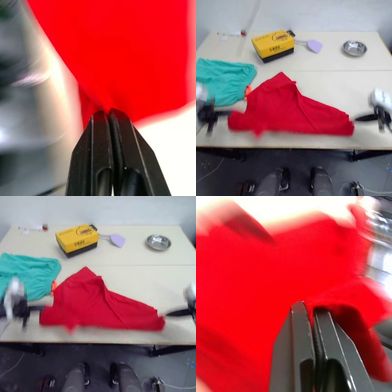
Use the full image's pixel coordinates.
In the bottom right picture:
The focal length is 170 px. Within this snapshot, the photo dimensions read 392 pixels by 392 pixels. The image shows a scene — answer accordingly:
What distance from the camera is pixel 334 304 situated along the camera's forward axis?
0.258ft

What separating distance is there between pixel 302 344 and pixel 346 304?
0.03m

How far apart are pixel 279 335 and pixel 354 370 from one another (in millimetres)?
31

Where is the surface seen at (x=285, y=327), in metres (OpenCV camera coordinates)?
(-0.004, 0.014, 0.071)

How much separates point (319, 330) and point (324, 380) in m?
0.02

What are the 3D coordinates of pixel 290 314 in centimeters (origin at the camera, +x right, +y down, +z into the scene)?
(-0.2, 0.9, 7.5)

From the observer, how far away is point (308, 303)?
7.9 centimetres

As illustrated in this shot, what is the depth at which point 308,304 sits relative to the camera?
0.08 meters

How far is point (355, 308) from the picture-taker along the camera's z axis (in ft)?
0.26

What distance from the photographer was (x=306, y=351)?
58 millimetres

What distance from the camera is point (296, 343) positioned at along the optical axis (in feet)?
0.20

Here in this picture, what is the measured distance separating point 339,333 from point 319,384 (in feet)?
0.07

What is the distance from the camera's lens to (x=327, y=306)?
78mm

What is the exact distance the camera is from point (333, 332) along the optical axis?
0.07 meters

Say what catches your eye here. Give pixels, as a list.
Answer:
- pale tabletop (278, 204)
- bright red cloth t-shirt (227, 289)
